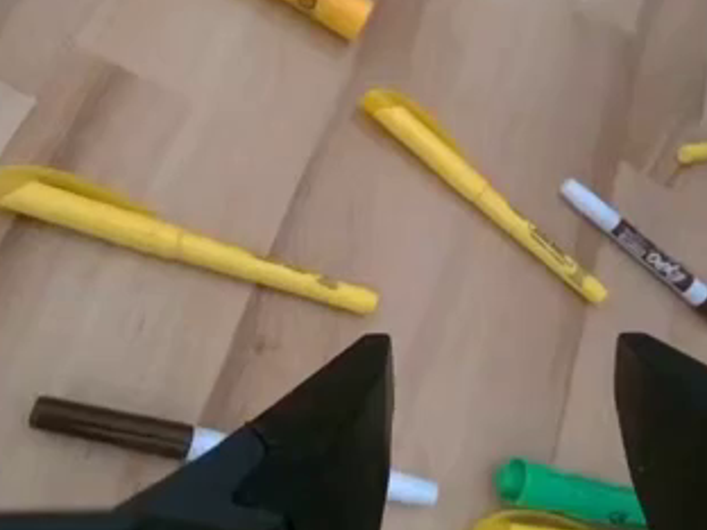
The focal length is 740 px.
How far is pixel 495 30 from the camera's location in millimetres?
342

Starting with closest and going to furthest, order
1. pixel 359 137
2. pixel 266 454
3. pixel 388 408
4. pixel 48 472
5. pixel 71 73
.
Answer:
pixel 266 454
pixel 388 408
pixel 48 472
pixel 71 73
pixel 359 137

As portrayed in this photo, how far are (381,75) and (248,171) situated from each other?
76 millimetres

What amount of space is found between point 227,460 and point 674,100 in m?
0.37

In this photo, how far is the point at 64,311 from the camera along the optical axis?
24.8 cm

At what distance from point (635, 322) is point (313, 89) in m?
0.18

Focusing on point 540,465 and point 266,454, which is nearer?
point 266,454

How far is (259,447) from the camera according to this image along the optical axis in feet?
0.23

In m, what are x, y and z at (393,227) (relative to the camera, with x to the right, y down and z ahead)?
(0.017, -0.015, 0.296)

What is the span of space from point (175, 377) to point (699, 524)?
0.20 meters

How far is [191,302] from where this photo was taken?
26.2 cm

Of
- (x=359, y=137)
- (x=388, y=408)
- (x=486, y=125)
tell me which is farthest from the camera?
(x=486, y=125)

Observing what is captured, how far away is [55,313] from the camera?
0.809 feet

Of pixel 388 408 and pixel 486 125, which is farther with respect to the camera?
pixel 486 125

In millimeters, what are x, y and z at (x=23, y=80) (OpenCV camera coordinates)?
(-111, -63, 262)

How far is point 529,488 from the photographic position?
273mm

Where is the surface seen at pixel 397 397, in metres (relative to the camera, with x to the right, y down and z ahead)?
(0.017, 0.050, 0.279)

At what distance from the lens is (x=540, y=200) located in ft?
1.07

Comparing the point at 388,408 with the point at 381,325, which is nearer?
the point at 388,408

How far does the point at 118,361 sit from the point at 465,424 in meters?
0.13

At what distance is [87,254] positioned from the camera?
255 mm

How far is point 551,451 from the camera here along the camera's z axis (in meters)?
0.30

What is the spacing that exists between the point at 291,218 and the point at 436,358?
7.8 centimetres
